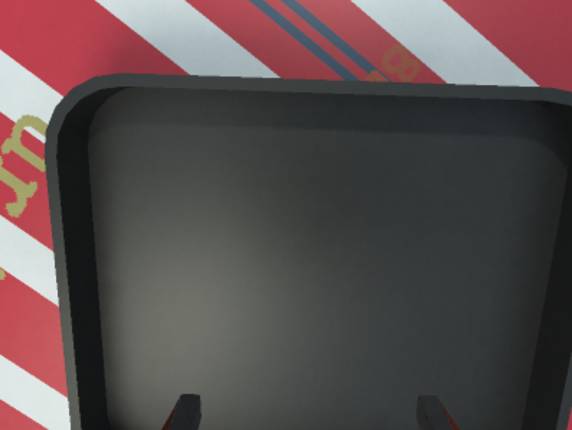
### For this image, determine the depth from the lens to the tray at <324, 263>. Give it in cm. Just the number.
22

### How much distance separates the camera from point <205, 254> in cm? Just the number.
22

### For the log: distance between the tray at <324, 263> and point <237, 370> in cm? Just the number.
6

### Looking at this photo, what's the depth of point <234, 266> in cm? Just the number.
23

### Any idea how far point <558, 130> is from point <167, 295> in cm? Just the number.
16

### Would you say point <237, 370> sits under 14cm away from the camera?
no

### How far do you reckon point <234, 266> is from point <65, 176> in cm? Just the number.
7

